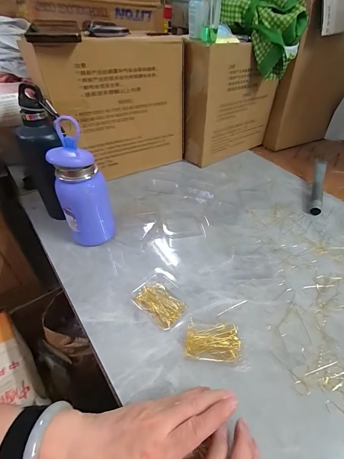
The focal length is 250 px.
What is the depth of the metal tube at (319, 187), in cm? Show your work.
Edges: (321, 160), (314, 215)
Physical size ≈ 13.3 cm
Size in the image = sqrt((321 - 314)^2 + (215 - 160)^2) = 55 px
Distance = focal length * physical size / size in the image = 250 * 13.3 / 55 = 60.5 cm
